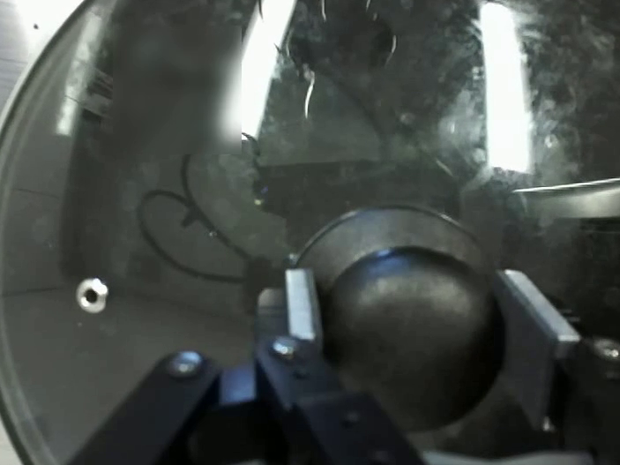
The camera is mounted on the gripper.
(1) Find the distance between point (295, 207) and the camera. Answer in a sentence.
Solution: It's roughly 178mm from the lens.
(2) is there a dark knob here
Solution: yes
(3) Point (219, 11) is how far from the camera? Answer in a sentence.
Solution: I'd say 175mm.
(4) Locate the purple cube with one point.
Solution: I can't find the purple cube in this picture.
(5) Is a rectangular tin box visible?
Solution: no
